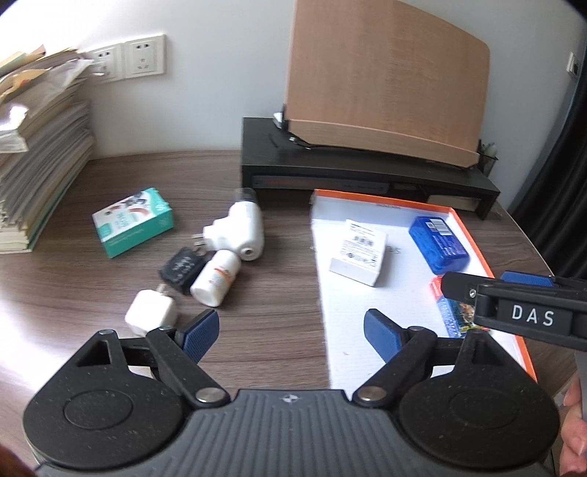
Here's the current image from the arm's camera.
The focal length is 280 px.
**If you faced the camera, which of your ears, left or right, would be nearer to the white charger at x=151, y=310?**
right

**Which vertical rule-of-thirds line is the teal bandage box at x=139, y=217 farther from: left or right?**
right

